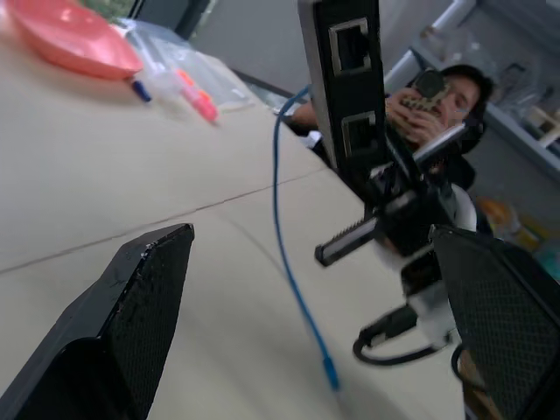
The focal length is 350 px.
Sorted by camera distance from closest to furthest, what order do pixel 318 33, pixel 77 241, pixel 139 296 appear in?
pixel 139 296 < pixel 318 33 < pixel 77 241

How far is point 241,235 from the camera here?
0.366 m

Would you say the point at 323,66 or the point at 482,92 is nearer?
the point at 323,66

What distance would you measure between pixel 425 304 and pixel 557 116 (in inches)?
62.64

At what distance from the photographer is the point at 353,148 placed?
0.415ft

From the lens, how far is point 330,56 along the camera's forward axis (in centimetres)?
10.2

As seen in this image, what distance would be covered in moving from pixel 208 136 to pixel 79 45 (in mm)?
200

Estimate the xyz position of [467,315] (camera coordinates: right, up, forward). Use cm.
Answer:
(4.5, -2.5, 8.3)

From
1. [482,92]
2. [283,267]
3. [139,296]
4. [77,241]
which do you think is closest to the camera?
[139,296]

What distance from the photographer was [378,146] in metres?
0.128

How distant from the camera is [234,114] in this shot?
25.03 inches

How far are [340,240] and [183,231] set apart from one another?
10.2 cm

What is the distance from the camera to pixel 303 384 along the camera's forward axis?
10.59 inches

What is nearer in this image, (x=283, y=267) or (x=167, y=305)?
(x=167, y=305)

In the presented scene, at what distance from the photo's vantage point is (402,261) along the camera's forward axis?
19.1cm

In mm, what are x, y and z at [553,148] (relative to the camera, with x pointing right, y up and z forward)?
(1078, 252, 1341)

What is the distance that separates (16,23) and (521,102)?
63.83 inches

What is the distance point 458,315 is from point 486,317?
0.015m

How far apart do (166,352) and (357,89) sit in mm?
92

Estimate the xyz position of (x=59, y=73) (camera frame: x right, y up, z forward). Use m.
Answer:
(-0.248, 0.155, 0.383)

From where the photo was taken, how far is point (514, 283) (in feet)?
0.214

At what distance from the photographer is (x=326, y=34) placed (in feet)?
0.323
